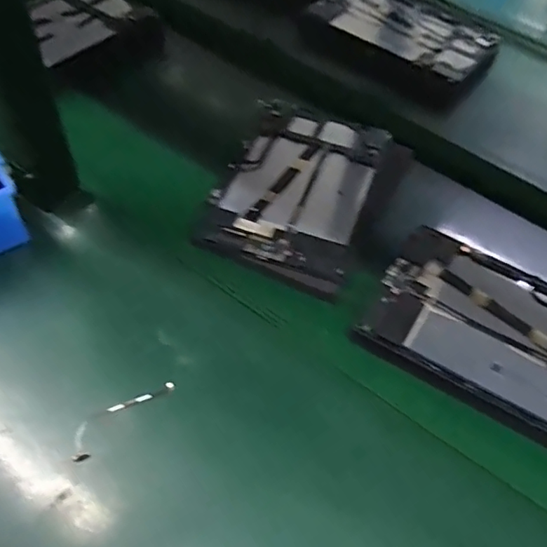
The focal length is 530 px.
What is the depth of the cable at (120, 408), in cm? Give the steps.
Edges: (71, 460), (171, 381)
Physical size ≈ 9.8 cm
Size in pixels = √((171 − 71)² + (460 − 381)²) = 127 px
Depth = focal length × physical size ÷ size in pixels = 530 × 9.8 ÷ 127 = 40.9 cm
